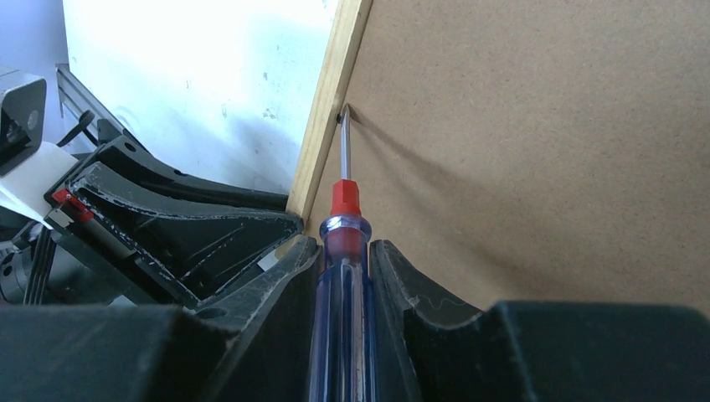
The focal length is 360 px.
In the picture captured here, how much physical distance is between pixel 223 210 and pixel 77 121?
1.637ft

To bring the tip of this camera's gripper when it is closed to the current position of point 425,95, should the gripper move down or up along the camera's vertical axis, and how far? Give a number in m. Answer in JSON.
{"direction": "up", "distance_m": 0.069}

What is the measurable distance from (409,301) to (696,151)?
0.369 ft

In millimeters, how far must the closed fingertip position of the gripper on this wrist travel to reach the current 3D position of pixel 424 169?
63

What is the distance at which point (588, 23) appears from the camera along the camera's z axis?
0.423ft

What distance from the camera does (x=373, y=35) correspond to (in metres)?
0.189

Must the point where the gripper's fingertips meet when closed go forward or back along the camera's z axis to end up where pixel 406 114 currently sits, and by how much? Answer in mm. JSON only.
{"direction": "forward", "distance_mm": 37}

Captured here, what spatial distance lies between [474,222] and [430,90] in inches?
2.61

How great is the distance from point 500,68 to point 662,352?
0.143m

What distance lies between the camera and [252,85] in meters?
0.267

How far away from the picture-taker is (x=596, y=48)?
12.9cm

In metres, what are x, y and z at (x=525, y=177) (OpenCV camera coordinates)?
(0.074, -0.010, 0.154)

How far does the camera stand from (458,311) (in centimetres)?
7.6

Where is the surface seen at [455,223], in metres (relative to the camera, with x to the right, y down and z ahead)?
(0.051, 0.011, 0.180)

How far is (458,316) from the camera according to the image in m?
0.072

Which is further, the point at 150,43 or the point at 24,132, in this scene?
the point at 150,43

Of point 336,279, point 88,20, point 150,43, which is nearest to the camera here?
point 336,279

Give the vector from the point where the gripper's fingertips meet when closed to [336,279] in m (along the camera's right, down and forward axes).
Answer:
(-0.002, 0.009, -0.021)

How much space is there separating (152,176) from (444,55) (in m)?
0.184

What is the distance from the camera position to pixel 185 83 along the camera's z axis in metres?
0.330

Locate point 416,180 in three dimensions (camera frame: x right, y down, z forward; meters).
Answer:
(0.034, -0.010, 0.190)

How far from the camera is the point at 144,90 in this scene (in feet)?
1.283

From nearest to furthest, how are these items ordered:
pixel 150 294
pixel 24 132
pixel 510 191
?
pixel 510 191
pixel 24 132
pixel 150 294

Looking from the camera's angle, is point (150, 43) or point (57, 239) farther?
point (150, 43)

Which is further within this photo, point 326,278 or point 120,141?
point 120,141

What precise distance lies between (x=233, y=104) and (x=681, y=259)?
0.283m

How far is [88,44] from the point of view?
478 millimetres
